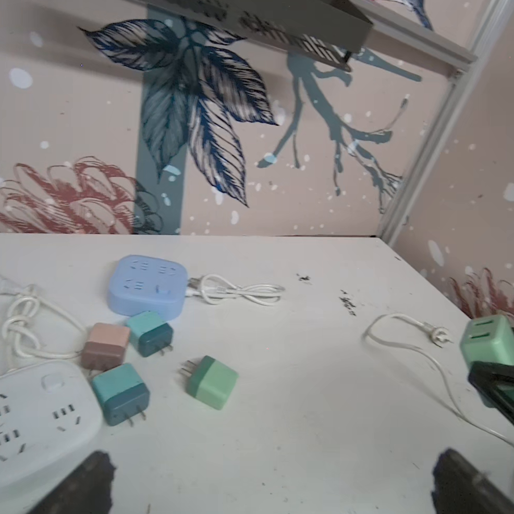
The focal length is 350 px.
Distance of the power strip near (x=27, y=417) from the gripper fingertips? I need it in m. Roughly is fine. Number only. 0.30
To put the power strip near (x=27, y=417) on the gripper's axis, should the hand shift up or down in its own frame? down
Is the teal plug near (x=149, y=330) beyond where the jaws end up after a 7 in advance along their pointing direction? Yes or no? yes
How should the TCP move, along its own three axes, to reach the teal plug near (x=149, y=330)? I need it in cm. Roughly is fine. left by 14, down by 17, forward by 28
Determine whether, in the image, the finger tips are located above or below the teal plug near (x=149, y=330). below
